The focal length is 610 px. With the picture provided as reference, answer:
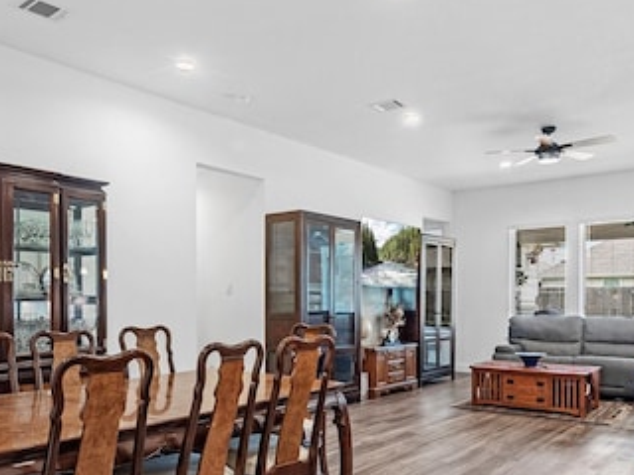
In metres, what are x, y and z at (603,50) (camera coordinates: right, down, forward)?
(2.08, -1.34, 4.65)

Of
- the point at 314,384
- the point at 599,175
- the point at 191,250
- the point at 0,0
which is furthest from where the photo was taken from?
the point at 599,175

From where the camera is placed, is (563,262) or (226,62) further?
(563,262)

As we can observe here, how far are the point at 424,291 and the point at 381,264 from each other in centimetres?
99

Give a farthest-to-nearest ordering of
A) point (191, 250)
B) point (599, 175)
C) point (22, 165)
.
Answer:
point (599, 175), point (191, 250), point (22, 165)

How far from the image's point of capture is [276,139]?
7.01 metres

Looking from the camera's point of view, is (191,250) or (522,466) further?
(191,250)

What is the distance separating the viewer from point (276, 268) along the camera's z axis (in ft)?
22.2

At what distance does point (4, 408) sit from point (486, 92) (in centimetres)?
455

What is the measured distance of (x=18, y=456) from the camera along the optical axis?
1.99 meters

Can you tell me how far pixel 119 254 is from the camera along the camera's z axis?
519cm

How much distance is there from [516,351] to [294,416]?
5.51 m

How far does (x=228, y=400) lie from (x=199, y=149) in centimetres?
387

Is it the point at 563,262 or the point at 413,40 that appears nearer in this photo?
the point at 413,40

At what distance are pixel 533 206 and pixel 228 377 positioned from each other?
808 centimetres

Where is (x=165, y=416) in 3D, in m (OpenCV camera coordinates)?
(-0.65, 0.77, 2.56)

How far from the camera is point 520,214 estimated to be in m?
9.80

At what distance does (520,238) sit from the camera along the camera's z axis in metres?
9.89

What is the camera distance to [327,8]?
3989mm

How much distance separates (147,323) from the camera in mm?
5335

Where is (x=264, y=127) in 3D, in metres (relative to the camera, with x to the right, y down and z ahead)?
(-0.57, -1.16, 6.73)

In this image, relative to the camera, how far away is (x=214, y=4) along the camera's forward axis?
12.9 feet

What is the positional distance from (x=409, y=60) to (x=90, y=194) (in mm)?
2618
